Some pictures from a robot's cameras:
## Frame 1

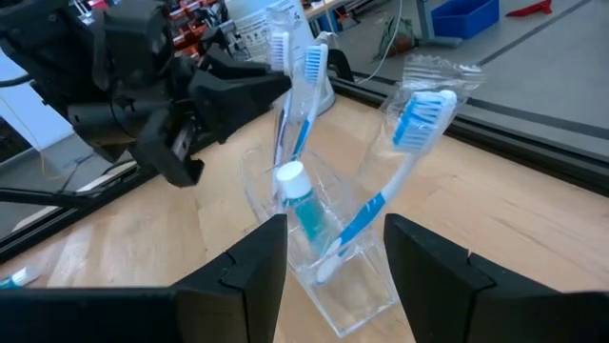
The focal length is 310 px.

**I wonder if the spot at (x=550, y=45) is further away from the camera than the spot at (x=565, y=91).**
Yes.

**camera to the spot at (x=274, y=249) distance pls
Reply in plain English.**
From where the picture was taken, the spot at (x=274, y=249) is about 0.080 metres away.

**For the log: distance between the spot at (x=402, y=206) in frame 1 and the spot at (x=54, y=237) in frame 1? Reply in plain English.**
A string stretched from the spot at (x=402, y=206) in frame 1 to the spot at (x=54, y=237) in frame 1 would measure 0.613 metres.

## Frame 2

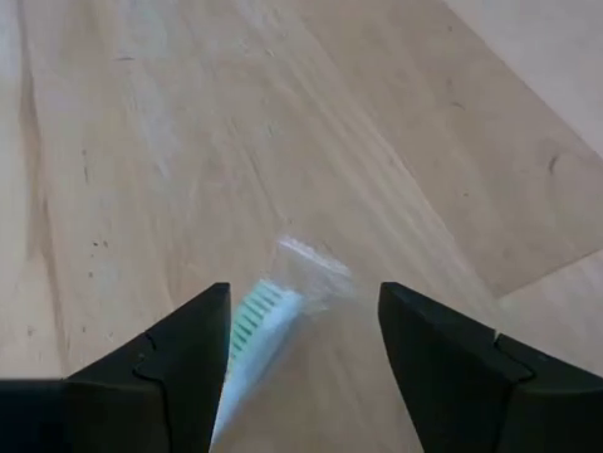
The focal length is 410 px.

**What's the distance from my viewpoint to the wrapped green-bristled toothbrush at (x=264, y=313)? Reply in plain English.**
The camera is separated from the wrapped green-bristled toothbrush at (x=264, y=313) by 0.123 metres.

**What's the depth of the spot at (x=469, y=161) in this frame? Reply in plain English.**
The spot at (x=469, y=161) has a depth from the camera of 0.136 metres.

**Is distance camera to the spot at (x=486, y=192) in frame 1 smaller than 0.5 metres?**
Yes.

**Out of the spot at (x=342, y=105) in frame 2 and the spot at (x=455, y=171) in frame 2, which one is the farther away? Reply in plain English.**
Between the spot at (x=342, y=105) in frame 2 and the spot at (x=455, y=171) in frame 2, the greater distance from the camera belongs to the spot at (x=342, y=105) in frame 2.

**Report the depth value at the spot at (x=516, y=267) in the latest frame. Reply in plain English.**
In camera coordinates, the spot at (x=516, y=267) in the latest frame has a depth of 0.120 metres.

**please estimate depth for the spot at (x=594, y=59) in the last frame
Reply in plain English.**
The spot at (x=594, y=59) in the last frame appears at a camera distance of 0.139 metres.

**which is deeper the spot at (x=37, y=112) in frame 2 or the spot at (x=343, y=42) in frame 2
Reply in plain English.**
When the spot at (x=37, y=112) in frame 2 and the spot at (x=343, y=42) in frame 2 are compared by camera distance, the farther is the spot at (x=37, y=112) in frame 2.

